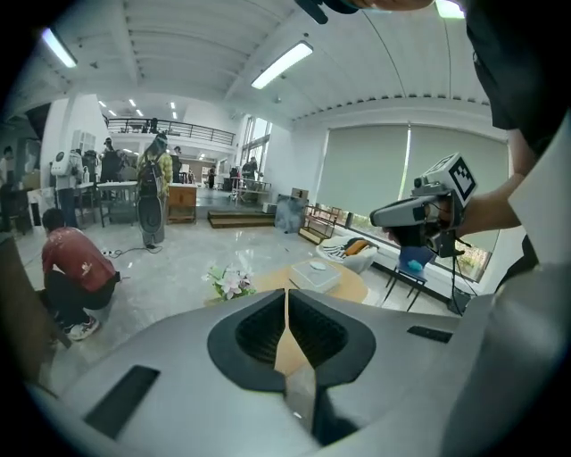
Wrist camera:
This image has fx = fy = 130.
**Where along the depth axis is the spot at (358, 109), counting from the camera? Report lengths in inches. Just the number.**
76

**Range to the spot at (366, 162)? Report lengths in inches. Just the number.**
89

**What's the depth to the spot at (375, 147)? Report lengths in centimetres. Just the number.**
208

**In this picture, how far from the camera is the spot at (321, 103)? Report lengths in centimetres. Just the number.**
223

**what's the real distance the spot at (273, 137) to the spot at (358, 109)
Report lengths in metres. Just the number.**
3.04

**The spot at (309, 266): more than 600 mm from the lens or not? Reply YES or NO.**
YES

